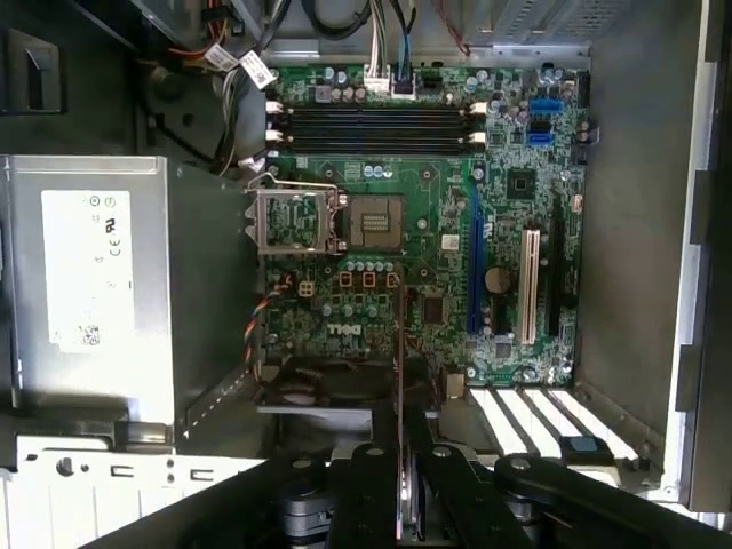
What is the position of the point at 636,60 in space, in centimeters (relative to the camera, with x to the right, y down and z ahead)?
(16.9, -13.8, 28.0)

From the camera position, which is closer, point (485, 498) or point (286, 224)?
point (485, 498)

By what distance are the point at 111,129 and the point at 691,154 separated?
1.178 feet

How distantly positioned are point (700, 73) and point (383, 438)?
200 millimetres

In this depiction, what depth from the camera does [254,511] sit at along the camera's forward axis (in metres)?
0.09

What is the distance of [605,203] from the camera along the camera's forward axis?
0.32 m

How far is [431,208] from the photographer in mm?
348

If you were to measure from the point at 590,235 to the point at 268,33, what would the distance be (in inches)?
10.76

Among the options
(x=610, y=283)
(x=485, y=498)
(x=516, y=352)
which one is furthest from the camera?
(x=516, y=352)

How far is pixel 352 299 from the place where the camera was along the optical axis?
0.36 metres

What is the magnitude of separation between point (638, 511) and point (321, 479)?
0.07 meters

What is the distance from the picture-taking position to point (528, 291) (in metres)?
0.34

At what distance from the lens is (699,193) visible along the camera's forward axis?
0.19 meters

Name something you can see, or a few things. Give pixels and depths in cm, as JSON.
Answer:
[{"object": "power supply", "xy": [86, 287], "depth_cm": 21.8}, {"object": "motherboard", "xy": [378, 229], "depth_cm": 35.0}]

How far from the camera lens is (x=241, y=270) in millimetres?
326

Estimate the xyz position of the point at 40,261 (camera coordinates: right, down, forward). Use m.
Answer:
(-0.159, -0.009, 0.217)

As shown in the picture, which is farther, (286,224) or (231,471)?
(286,224)

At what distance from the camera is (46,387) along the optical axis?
22.2cm
